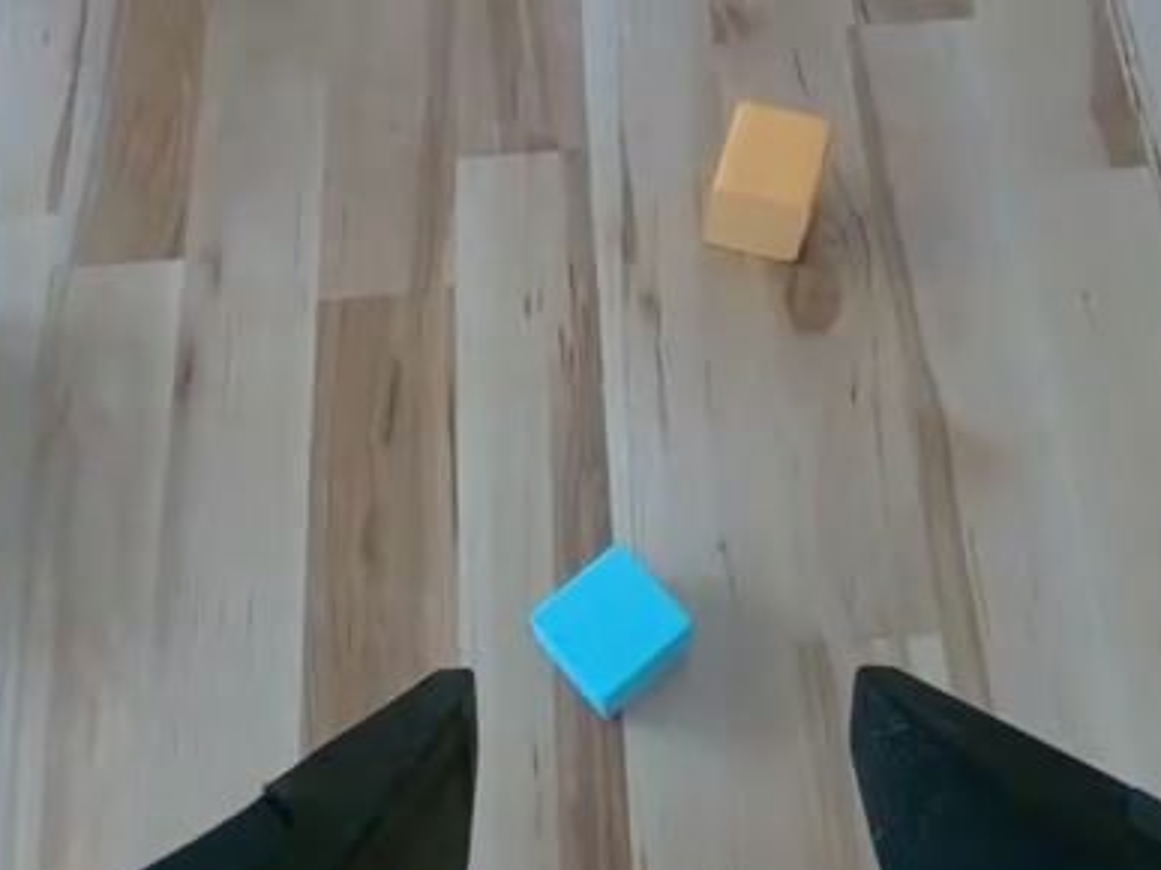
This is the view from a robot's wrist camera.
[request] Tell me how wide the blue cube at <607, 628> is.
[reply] 0.033 meters wide.
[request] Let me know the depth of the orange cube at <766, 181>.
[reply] 0.275 meters.
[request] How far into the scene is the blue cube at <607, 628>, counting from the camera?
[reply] About 0.242 meters.
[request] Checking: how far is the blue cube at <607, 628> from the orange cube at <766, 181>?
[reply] roughly 0.136 meters
